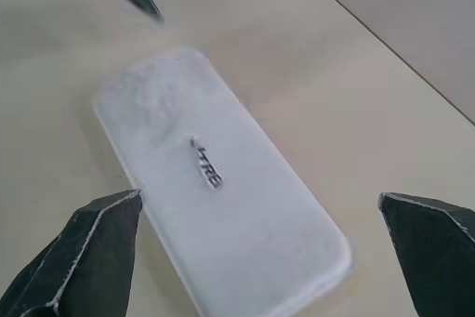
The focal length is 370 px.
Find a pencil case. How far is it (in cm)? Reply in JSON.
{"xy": [221, 191], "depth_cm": 23.3}
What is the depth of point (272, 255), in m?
0.212
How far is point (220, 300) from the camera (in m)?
0.201
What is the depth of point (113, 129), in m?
0.261
